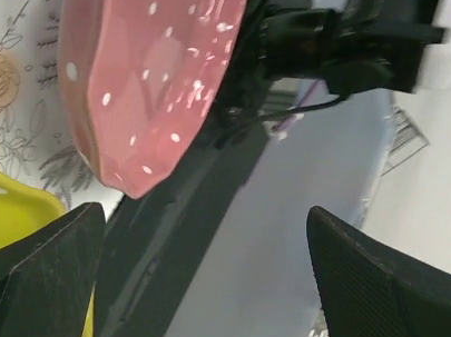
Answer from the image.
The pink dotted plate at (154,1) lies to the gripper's left.
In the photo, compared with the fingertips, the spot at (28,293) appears lower.
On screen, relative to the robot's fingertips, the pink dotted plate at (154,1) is higher.
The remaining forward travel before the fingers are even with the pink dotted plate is 11.8 centimetres.
